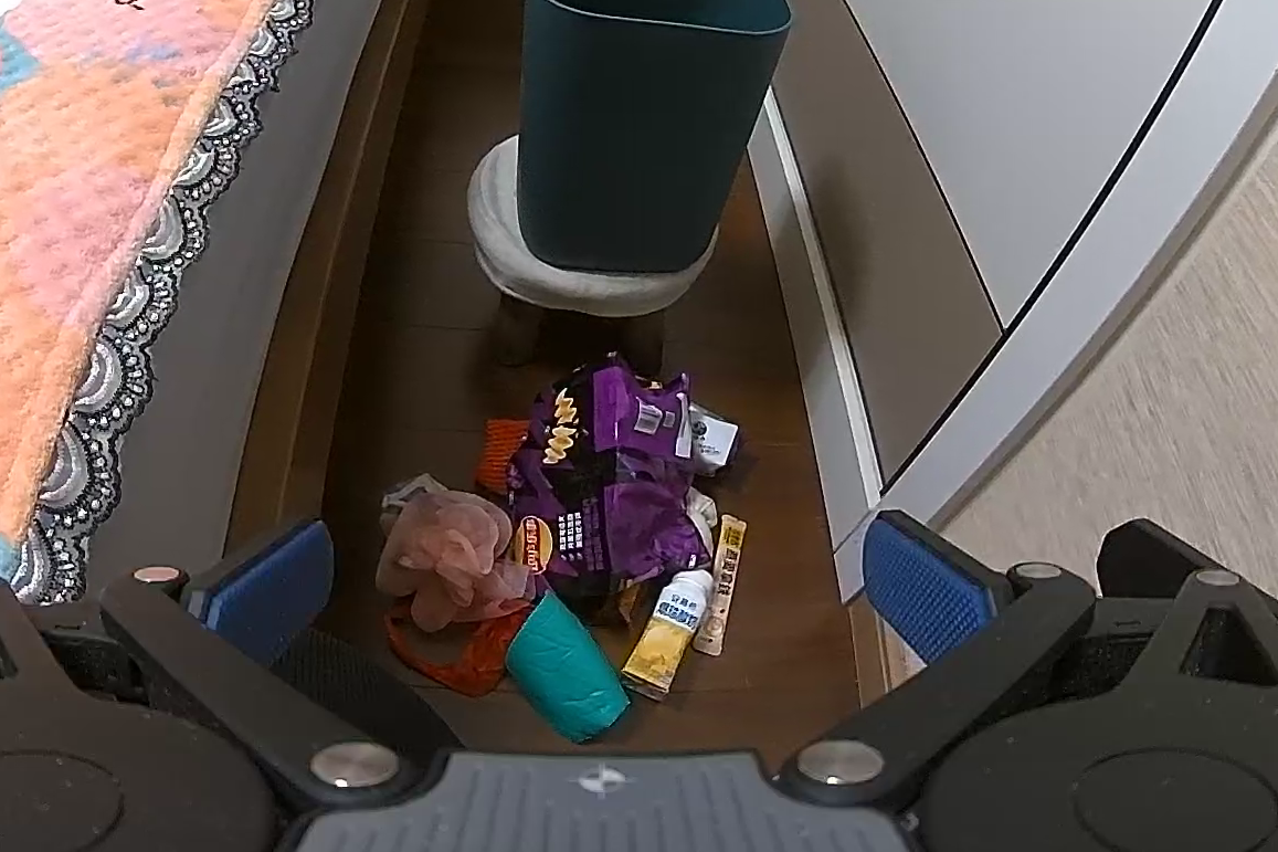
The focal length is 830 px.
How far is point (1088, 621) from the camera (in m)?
0.077
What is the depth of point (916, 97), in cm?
73.0
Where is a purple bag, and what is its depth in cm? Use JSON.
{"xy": [609, 482], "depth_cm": 71.5}
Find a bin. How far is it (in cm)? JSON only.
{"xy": [647, 84], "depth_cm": 62.9}
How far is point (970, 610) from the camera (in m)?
0.094
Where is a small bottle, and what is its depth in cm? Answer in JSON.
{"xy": [684, 605], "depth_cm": 72.8}
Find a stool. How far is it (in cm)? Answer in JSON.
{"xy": [585, 291], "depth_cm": 79.8}
